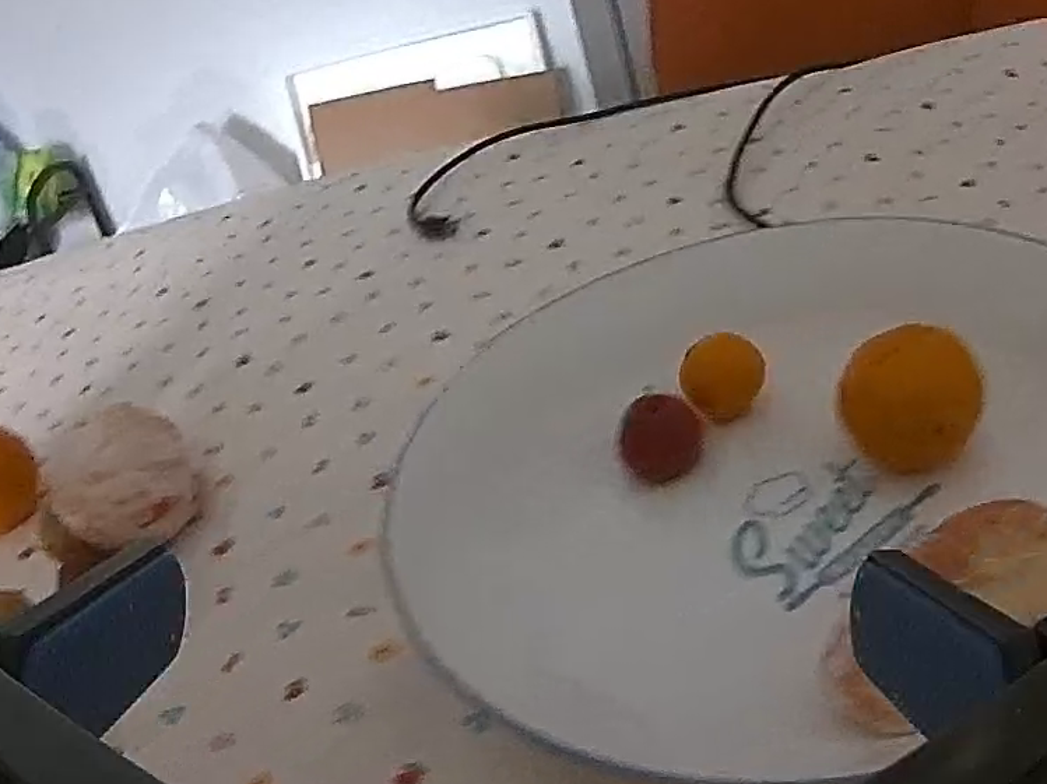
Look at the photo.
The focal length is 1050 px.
<question>Is the gripper opening of 1.6 inches too narrow to fit around the dark red fruit at pixel <664, 439>?
[A] Yes
[B] No</question>
<answer>[B]</answer>
<question>Is the small orange fruit at pixel <727, 369> under 0.4 inches wide?
[A] Yes
[B] No</question>
<answer>[B]</answer>
<question>What camera-frame translation would place the white plate at pixel <587, 603> exactly where the small orange fruit at pixel <727, 369> is (left/right, up/down, forward/back)?
[A] right 2 inches, down 2 inches, forward 2 inches
[B] left 2 inches, down 2 inches, forward 2 inches
[C] right 2 inches, up 2 inches, forward 2 inches
[D] left 2 inches, up 2 inches, forward 2 inches</question>
<answer>[C]</answer>
<question>Up or down in the image: which way must the white plate at pixel <587, 603> move to reach the dark red fruit at pixel <664, 439>?
[A] up
[B] down</question>
<answer>[A]</answer>
